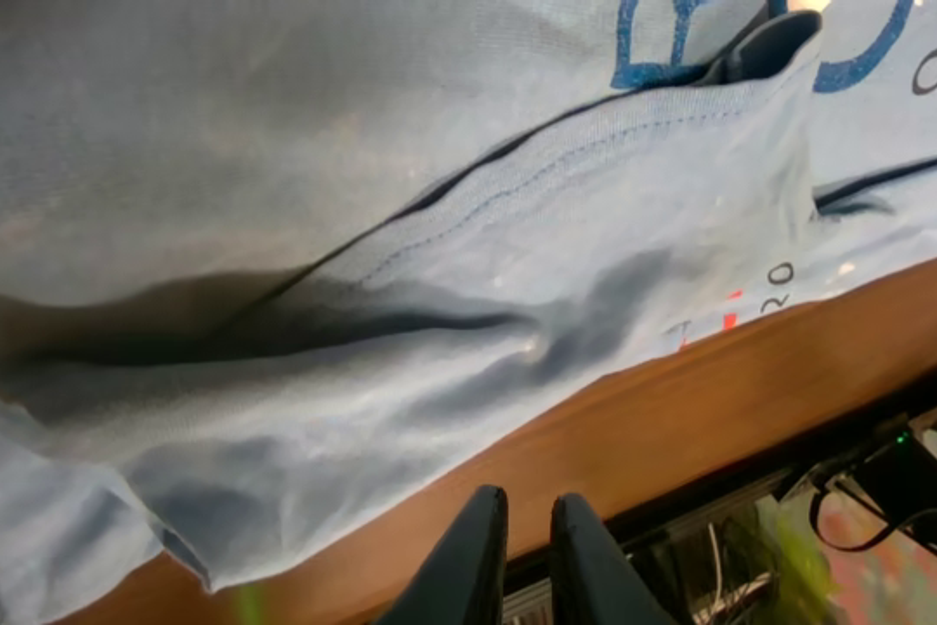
Relative to where the gripper currently aims, the cloth at pixel (370, 172) lies 3.6 centimeters to the left and 4.5 centimeters up.
Depth-wise, along the approach, the cloth at pixel (370, 172) lies in front of the fingers by 5.7 centimeters.
